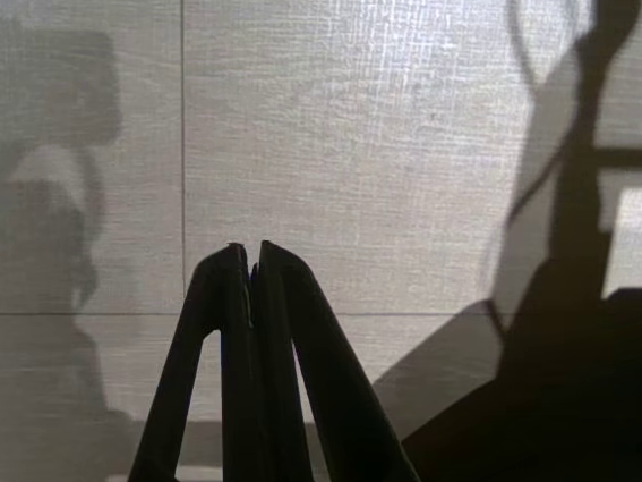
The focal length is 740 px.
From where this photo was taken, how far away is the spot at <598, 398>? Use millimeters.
512 mm

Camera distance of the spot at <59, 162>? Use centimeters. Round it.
41 cm

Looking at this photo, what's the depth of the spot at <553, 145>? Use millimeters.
449 mm

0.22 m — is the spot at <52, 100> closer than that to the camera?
nope

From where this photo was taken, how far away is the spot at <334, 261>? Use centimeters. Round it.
45 cm

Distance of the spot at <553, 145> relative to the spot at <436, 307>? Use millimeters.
113 mm

